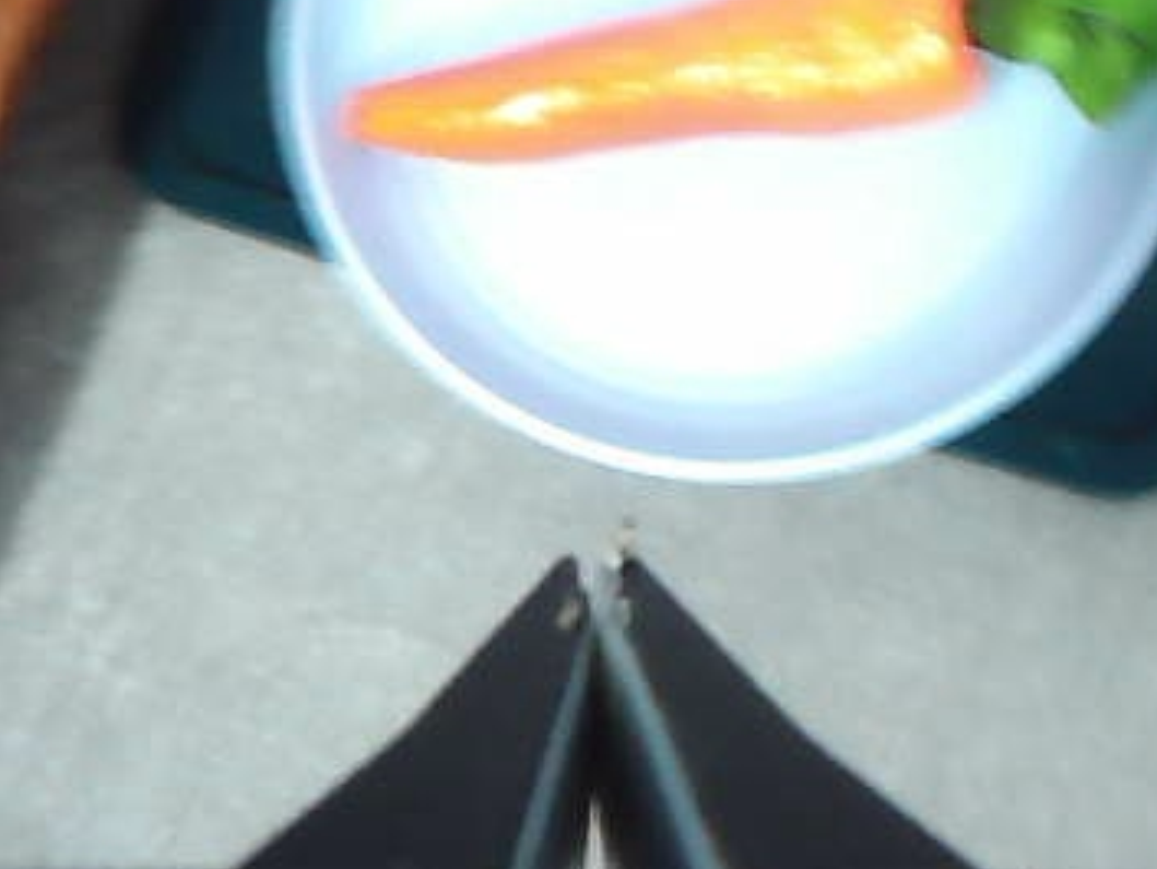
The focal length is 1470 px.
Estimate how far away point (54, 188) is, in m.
0.357
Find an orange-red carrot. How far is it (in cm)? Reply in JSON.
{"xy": [850, 37], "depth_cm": 30.2}
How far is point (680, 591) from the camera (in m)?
0.323
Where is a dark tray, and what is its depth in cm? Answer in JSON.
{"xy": [1135, 414], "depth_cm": 31.5}
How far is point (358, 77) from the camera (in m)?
0.332
